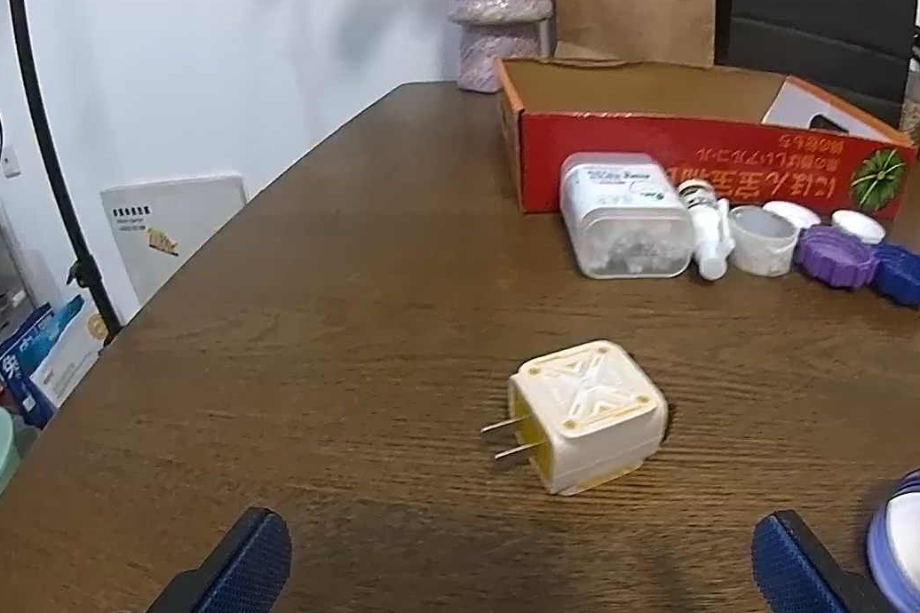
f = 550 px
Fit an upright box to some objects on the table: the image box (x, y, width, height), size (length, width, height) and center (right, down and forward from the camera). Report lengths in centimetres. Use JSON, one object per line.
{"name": "white charger plug", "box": [483, 340, 186, 156], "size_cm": [5.1, 3.9, 3.3], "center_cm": [3.9, 4.3, 18.4]}

